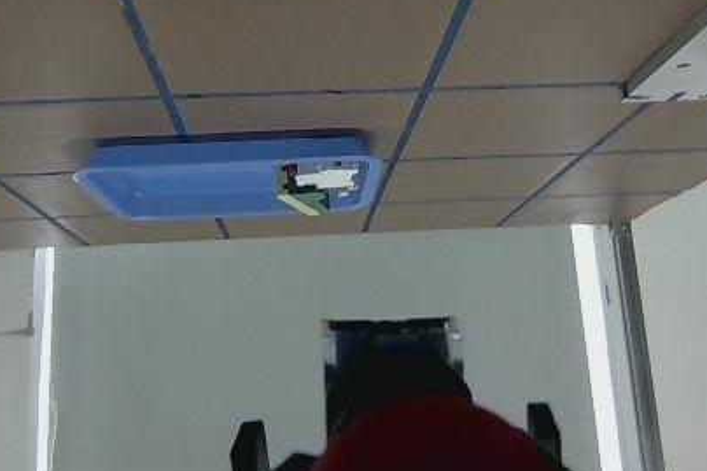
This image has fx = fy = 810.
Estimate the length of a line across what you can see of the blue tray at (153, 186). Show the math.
Physical size ≈ 33.5 cm
Opposite edges: (79, 184), (380, 172)
Size in the image = sqrt((380 - 79)^2 + (184 - 172)^2) = 301 px
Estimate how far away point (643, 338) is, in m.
1.48
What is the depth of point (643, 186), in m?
1.21
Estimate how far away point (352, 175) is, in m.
0.91
